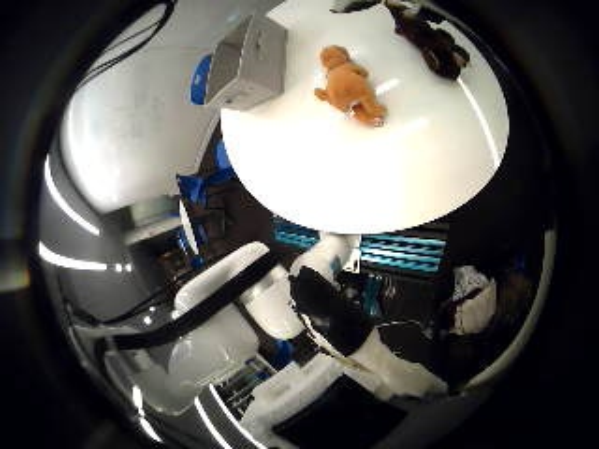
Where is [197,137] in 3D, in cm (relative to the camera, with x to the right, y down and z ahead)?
(-199.9, -167.6, 218.8)

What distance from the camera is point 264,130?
1.400ft

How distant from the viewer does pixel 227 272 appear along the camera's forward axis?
19.9cm

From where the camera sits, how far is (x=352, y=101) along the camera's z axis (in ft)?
0.68

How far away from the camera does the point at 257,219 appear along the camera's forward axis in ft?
6.56

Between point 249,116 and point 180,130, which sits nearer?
point 249,116

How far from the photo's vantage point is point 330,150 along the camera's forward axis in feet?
1.05

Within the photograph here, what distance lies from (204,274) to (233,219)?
2536 mm

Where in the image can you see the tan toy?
(350, 85)

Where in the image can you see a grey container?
[248,60]

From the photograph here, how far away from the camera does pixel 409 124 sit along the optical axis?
0.19 m

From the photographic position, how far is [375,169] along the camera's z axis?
0.885 ft

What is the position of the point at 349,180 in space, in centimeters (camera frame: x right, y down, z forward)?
(12.2, -9.5, 31.4)

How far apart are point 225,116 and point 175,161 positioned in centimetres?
309.2

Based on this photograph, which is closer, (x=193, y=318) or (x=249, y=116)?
(x=193, y=318)

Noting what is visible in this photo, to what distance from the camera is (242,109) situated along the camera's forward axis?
43.0 cm

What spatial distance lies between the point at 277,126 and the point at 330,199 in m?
0.28

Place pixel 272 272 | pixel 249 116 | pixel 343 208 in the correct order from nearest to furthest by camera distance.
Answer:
pixel 272 272 → pixel 343 208 → pixel 249 116

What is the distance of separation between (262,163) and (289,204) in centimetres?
18.2
